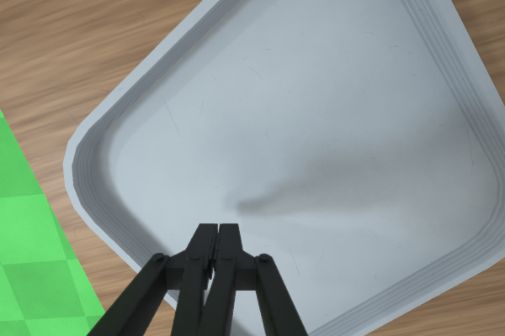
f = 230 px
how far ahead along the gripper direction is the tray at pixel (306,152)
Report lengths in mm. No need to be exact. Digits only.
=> 23
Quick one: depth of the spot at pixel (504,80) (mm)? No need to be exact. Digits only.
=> 133
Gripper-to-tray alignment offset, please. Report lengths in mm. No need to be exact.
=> 54 right, 43 up
